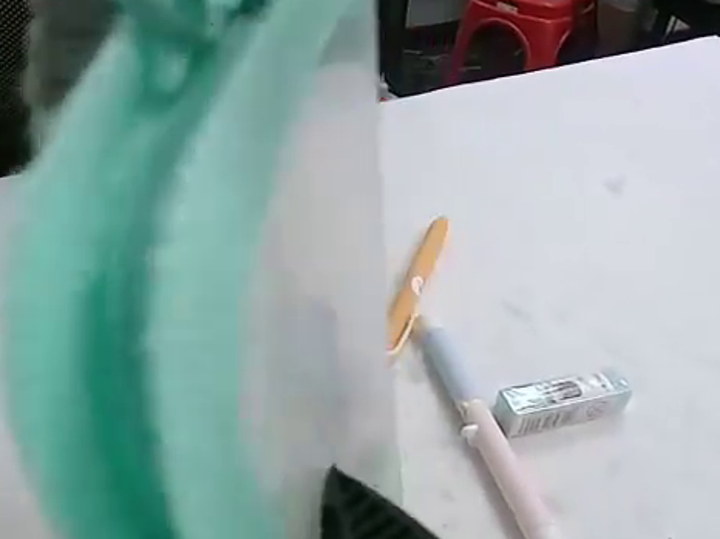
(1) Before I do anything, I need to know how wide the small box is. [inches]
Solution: Somewhere near 0.8 inches.
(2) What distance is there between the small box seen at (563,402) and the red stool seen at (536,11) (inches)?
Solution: Somewhere around 69.4 inches.
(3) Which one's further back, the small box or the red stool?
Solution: The red stool is further away.
